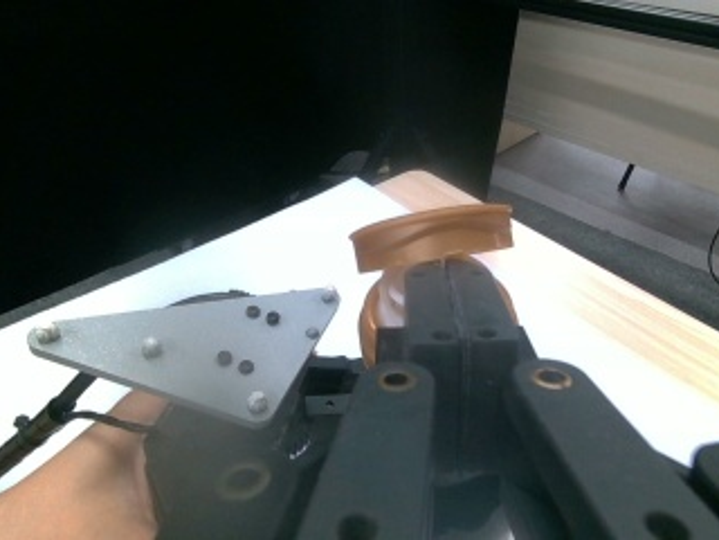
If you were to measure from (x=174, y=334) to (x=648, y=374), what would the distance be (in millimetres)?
360

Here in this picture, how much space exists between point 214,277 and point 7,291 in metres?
0.663

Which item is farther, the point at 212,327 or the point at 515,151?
the point at 515,151

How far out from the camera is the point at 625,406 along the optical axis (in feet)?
1.131

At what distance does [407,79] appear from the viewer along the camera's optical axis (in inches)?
42.16

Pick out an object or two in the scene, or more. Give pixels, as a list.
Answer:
- raised lid (430, 235)

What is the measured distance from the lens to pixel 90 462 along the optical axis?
19.4 centimetres

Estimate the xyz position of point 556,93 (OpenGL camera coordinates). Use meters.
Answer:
(0.611, 0.548, -1.466)

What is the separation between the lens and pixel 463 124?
1234 mm

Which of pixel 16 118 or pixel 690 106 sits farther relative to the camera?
pixel 690 106

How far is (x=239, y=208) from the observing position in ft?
3.475

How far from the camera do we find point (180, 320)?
0.152 meters

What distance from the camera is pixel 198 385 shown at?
139 millimetres

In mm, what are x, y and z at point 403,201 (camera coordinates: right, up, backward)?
(55, 85, -602)

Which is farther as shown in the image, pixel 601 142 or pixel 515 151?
pixel 515 151

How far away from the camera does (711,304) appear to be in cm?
130.2

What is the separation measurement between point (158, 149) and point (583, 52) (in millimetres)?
1156

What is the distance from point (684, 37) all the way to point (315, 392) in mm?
974
